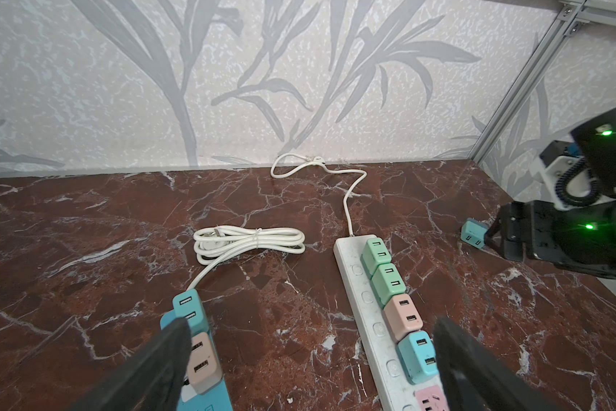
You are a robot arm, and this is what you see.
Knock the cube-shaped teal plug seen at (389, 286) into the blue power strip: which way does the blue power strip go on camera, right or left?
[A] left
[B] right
[A]
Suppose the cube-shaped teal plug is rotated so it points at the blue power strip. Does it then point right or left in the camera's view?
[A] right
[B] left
[B]
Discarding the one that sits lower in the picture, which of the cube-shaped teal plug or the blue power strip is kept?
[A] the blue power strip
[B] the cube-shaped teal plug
[B]
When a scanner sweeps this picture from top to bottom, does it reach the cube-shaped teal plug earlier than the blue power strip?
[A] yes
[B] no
[A]
